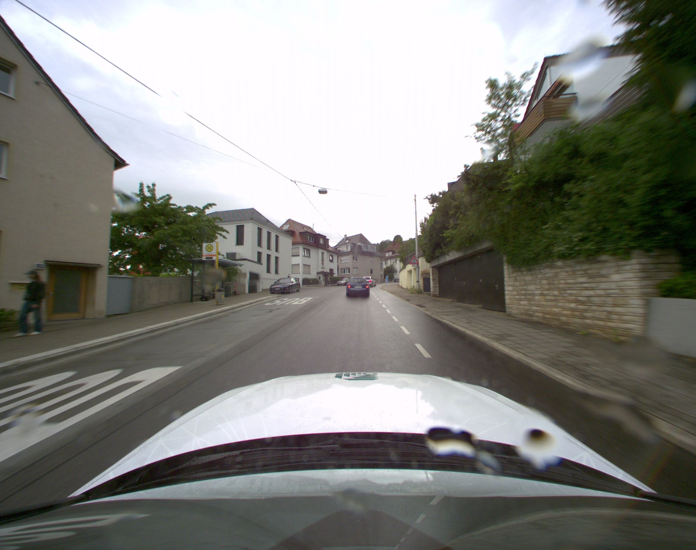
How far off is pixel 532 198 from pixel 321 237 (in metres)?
46.3

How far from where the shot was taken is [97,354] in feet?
19.4

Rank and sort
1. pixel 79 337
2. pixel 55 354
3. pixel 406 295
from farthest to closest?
pixel 406 295 → pixel 79 337 → pixel 55 354

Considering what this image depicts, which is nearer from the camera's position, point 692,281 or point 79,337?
point 692,281

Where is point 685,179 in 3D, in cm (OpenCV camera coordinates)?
(560, -156, 438)

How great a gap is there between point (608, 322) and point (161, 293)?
18001 millimetres

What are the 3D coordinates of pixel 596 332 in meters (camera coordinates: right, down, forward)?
(5.37, 1.27, 5.73)

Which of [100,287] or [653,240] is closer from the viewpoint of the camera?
[653,240]

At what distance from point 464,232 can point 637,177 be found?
23.8ft

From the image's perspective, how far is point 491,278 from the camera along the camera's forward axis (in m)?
11.1

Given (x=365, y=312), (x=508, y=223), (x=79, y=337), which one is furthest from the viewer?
(x=365, y=312)

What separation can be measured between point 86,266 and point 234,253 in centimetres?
1882

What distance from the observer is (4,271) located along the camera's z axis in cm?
865

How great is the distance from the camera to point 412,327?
7605 millimetres

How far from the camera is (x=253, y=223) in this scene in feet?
97.2

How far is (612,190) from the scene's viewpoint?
17.5ft

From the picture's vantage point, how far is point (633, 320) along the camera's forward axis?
4.99 meters

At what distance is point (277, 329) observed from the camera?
7518mm

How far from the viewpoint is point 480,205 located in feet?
31.5

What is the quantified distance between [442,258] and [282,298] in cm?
1123

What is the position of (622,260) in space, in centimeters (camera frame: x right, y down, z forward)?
(537, -26, 518)

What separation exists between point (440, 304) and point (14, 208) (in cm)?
1681
